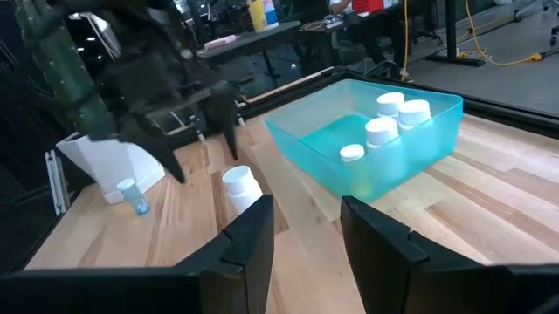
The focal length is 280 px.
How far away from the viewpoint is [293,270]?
286 mm

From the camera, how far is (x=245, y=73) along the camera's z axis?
288 mm

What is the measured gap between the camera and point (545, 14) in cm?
350.6

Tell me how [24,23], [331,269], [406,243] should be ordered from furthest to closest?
[24,23]
[331,269]
[406,243]

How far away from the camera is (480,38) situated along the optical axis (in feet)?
11.503

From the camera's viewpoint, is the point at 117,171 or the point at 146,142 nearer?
the point at 146,142

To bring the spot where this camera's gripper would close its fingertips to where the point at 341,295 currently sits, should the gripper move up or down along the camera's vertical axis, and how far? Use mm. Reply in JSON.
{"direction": "down", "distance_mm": 103}

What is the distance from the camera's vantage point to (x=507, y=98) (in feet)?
7.329

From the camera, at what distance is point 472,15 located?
3.849 meters

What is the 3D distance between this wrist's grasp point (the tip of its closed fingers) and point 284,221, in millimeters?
255

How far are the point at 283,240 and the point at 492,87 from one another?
287.0 cm

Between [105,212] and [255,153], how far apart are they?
309 mm

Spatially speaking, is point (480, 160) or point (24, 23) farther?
point (24, 23)

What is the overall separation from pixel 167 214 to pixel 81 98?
0.262 metres

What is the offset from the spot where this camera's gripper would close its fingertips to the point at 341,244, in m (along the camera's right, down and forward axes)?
(0.048, 0.073, 0.187)

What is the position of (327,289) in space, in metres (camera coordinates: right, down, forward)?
(0.038, 0.120, 0.257)

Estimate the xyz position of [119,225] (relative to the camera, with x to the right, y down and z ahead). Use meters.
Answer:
(-0.283, 0.116, 0.478)

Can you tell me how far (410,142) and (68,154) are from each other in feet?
1.904

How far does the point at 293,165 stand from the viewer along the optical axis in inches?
18.45

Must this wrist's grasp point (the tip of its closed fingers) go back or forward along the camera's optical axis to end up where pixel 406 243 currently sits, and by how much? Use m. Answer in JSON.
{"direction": "back", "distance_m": 0.042}

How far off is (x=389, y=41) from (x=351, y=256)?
3221 millimetres

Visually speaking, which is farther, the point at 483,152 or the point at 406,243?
the point at 483,152

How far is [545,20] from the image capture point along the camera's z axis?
331.8 centimetres

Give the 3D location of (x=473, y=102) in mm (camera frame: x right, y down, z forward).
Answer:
(285, -84, 422)

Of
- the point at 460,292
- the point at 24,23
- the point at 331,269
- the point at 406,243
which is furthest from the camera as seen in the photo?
the point at 24,23

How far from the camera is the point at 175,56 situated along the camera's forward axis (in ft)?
0.844

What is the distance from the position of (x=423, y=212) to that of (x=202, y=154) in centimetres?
48.2
